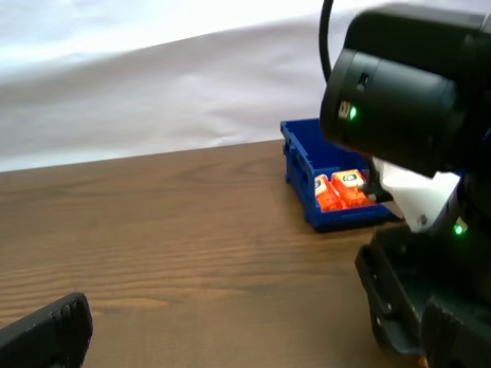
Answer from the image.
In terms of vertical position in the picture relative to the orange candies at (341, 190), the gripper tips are further down.
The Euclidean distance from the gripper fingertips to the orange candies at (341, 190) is 33 centimetres.
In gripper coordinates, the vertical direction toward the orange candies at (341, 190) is down.
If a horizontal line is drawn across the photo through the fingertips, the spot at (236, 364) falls below it.
